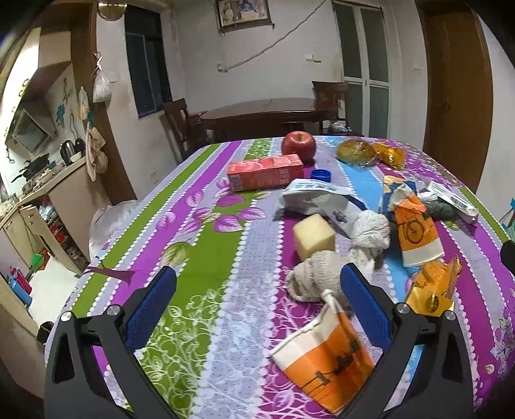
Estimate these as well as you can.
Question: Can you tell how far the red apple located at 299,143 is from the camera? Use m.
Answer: 0.391m

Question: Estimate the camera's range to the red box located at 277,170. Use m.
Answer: 0.331m

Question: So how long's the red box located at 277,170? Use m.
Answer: 0.129m

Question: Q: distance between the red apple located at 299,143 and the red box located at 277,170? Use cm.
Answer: 11.0cm

